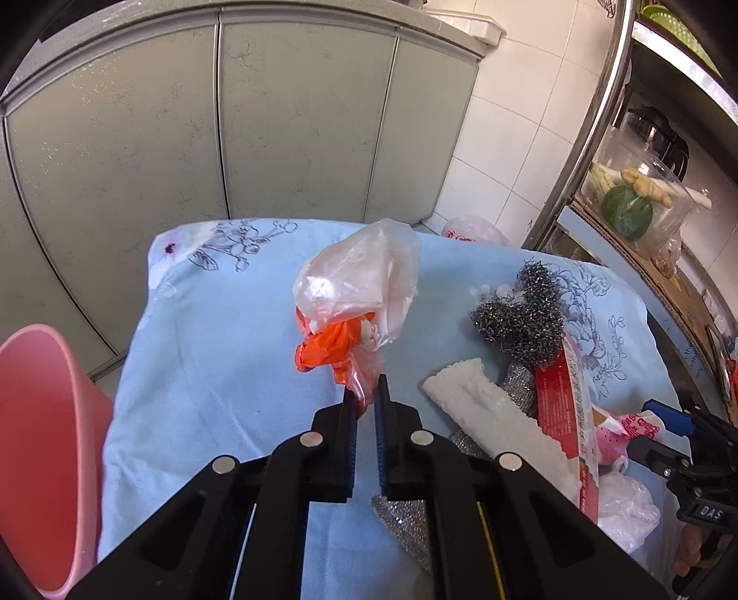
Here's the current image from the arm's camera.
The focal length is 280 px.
Question: Does the camera see the counter @ (222, 351) at a greater distance than point (360, 530)?
(A) No (B) Yes
Answer: B

Question: How far off is point (494, 387) from whoever took this picture?
(A) 13.3 centimetres (B) 6.7 centimetres (C) 53.1 centimetres (D) 26.6 centimetres
Answer: A

Question: In this picture, how far from the camera is the plastic bag @ (358, 300)?
(A) 9.5 centimetres (B) 14.6 centimetres
Answer: A

Question: What distance separates point (568, 473) from the camera?
(A) 8.8 centimetres (B) 6.2 centimetres
Answer: A

